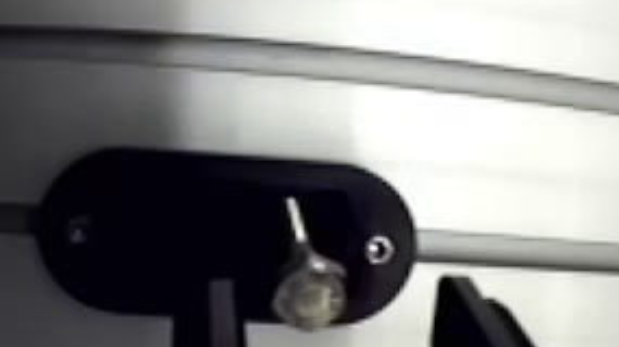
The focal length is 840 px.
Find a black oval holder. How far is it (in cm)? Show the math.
Pixel: (161, 220)
Opposite edges: (35, 225), (416, 249)
Apparent size = √((416 - 35)² + (249 - 225)²) = 382 px
Physical size ≈ 10.5 cm
Depth = focal length × physical size / apparent size = 840 × 10.5 / 382 = 23.1 cm
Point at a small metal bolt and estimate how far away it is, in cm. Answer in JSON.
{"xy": [381, 248], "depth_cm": 22.9}
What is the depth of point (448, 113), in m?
0.230
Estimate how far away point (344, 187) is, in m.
0.224
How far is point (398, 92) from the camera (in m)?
0.229
